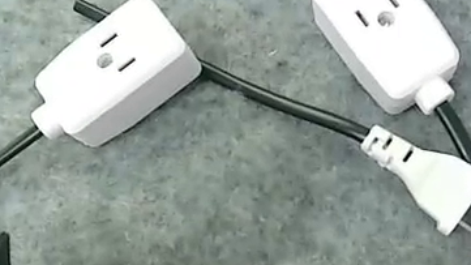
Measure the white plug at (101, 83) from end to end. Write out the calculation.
Real size ≈ 5.4 cm
Edge pixels: (40, 130), (175, 29)
Size in the image = √((175 − 40)² + (130 − 29)²) = 169 px
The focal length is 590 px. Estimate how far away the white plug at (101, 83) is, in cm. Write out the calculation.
Depth = focal length × real size / size in the image = 590 × 5.4 / 169 = 18.9 cm
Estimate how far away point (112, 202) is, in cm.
19.9
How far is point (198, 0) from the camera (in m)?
0.222
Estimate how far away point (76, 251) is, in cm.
19.4
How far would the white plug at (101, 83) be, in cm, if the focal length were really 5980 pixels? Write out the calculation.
Depth = focal length × real size / size in the image = 5980 × 5.4 / 169 = 191.1 cm
